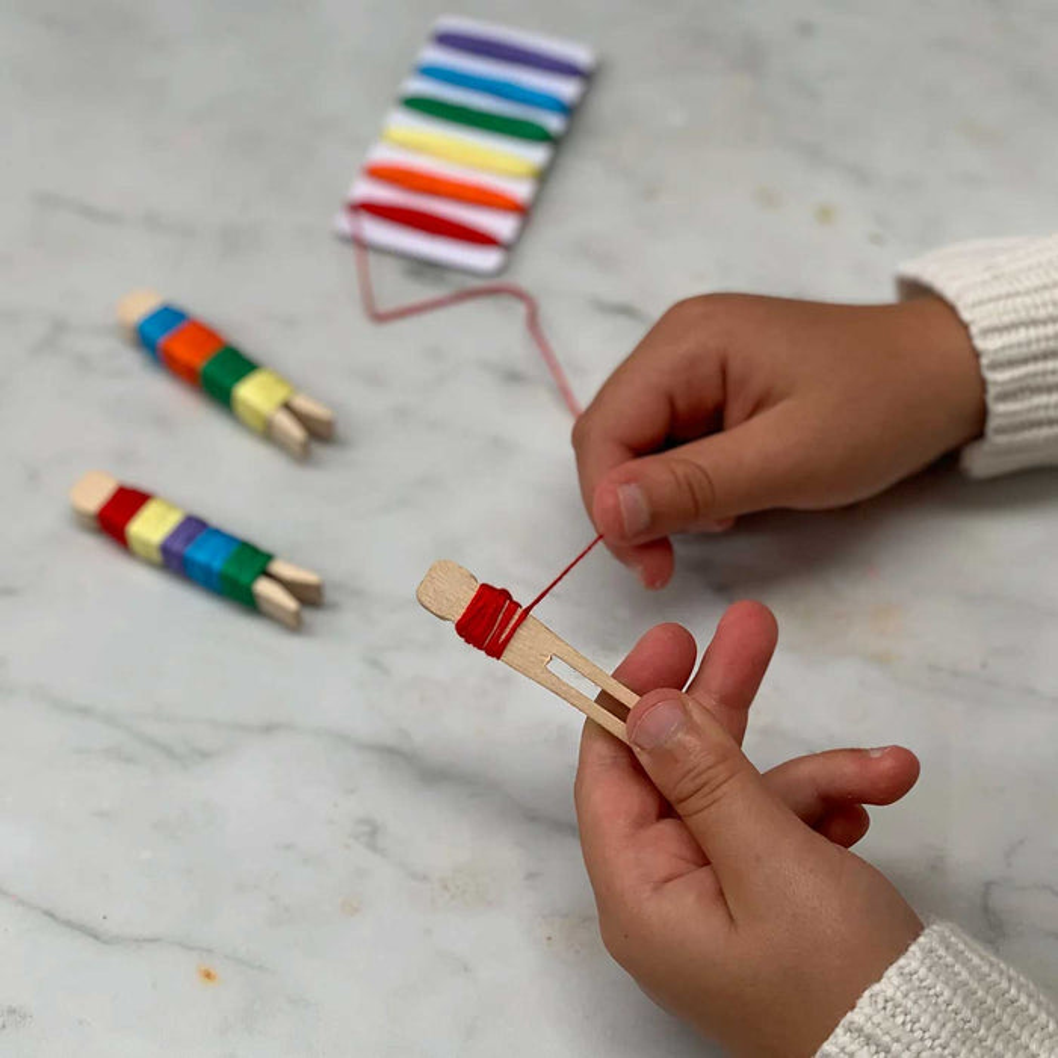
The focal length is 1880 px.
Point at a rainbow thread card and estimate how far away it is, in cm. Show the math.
Position in the image: (466, 145)
Opposite edges: (393, 251), (541, 37)
Size in the image = sqrt((541 - 393)^2 + (251 - 37)^2) = 260 px
Real size ≈ 10.2 cm
Depth = focal length * real size / size in the image = 1880 * 10.2 / 260 = 73.8 cm
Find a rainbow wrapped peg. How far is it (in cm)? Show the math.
Position in the image: (194, 549)
Opposite edges: (73, 488), (318, 603)
Size in the image = sqrt((318 - 73)^2 + (603 - 488)^2) = 271 px
Real size ≈ 9.0 cm
Depth = focal length * real size / size in the image = 1880 * 9.0 / 271 = 62.4 cm
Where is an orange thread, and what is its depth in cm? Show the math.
Position in the image: (445, 186)
Opposite edges: (368, 168), (525, 207)
Size in the image = sqrt((525 - 368)^2 + (207 - 168)^2) = 162 px
Real size ≈ 6.2 cm
Depth = focal length * real size / size in the image = 1880 * 6.2 / 162 = 72.0 cm
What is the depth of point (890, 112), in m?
0.75
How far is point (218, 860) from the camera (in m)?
0.59
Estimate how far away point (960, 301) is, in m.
0.63
